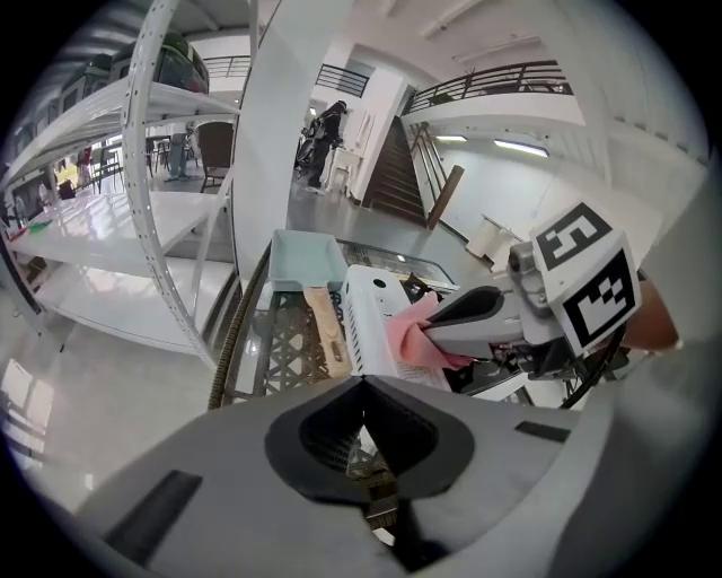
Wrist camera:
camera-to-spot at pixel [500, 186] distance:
8.1 feet
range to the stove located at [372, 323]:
0.7 feet
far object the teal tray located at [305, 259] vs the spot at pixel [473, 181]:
the spot at pixel [473, 181]
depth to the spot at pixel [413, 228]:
8.8 feet
